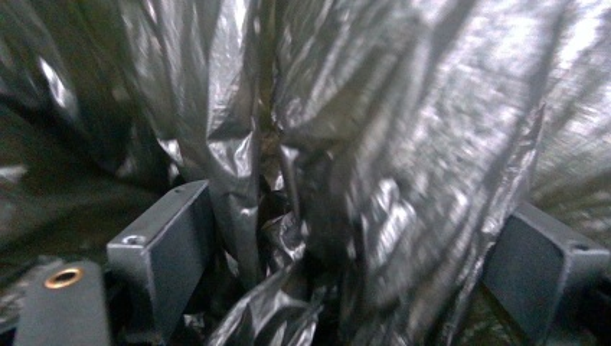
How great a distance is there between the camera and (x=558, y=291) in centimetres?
6.4

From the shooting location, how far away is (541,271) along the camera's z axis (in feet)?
0.223

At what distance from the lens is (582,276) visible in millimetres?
63

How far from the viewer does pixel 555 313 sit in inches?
2.57

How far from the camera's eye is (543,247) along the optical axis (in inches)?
2.67

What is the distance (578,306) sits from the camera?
65 mm

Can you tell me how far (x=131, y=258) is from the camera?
2.52 inches
